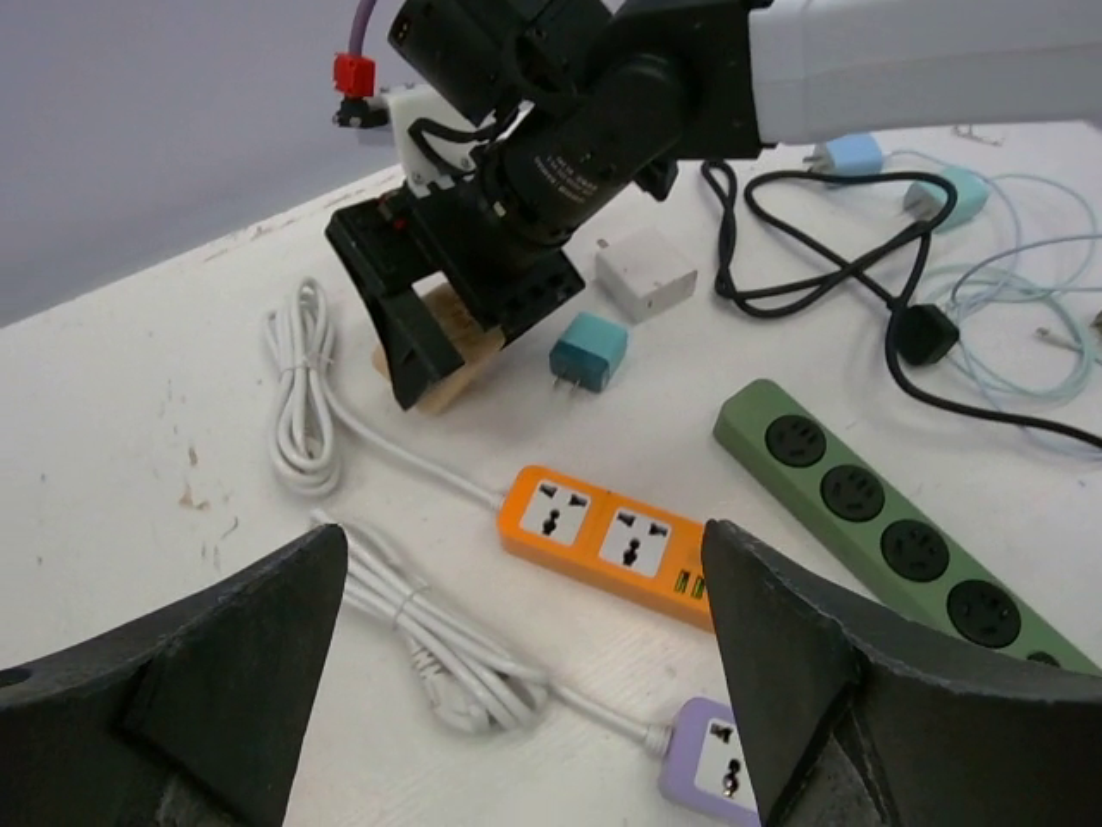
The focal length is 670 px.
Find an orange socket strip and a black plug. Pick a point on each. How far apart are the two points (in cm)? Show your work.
Orange socket strip: at (617, 543), depth ≈ 38.1 cm
Black plug: at (927, 335), depth ≈ 45.3 cm
Gap in the image plane ≈ 25.2 cm
Depth gap = 45.3 - 38.1 = 7.2 cm
Total distance = √(gap in the image plane² + depth gap²) = √(25.2² + 7.2²) = 26.2 cm
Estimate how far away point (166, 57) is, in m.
0.479
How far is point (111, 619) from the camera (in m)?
0.403
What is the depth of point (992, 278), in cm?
50.9
